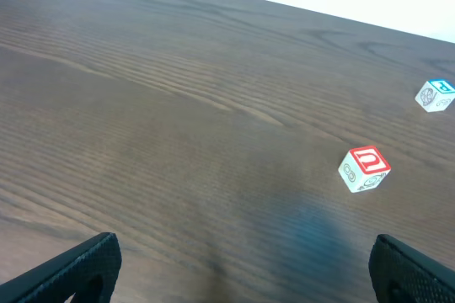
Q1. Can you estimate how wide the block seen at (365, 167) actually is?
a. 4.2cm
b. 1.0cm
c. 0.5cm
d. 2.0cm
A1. a

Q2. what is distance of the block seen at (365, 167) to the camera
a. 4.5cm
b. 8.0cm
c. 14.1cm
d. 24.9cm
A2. d

